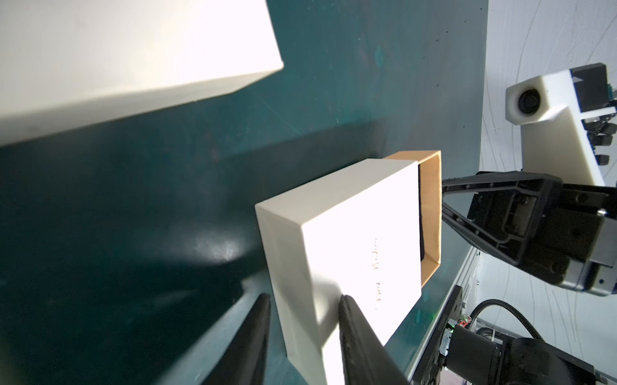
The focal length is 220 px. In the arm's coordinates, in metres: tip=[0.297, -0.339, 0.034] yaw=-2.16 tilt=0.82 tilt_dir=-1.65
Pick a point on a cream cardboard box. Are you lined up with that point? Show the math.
Cream cardboard box: pixel (339, 229)
Spot straight below the gripper: (306, 308)
Offset right in the picture: about 0.008 m
Offset up in the picture: about 0.034 m
Picture right, in the arm's axes = (cos(yaw), sin(yaw)) = (cos(-2.16), sin(-2.16)) = (-0.556, -0.831)
Picture up, in the arm's axes = (-sin(yaw), cos(yaw)) = (0.831, -0.556)
Move = offset right * picture right + offset up * picture up = 0.008 * (-0.556, -0.831) + 0.034 * (0.831, -0.556) = (0.024, -0.026) m
New position = tip + move = (0.297, -0.339) + (0.024, -0.026) = (0.321, -0.365) m
Distance to move = sqrt(0.024^2 + (-0.026)^2) = 0.035 m
Lined up (within 0.02 m)? 0.035 >= 0.02, so no
